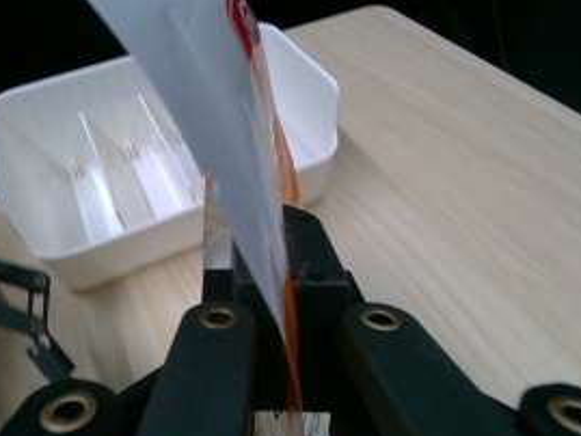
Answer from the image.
- estimated 3D distance, point (577, 173) to point (9, 152): 43.8 cm
- point (383, 117) depth (from camera): 45.3 cm
- point (141, 180) distance to camera: 38.9 cm
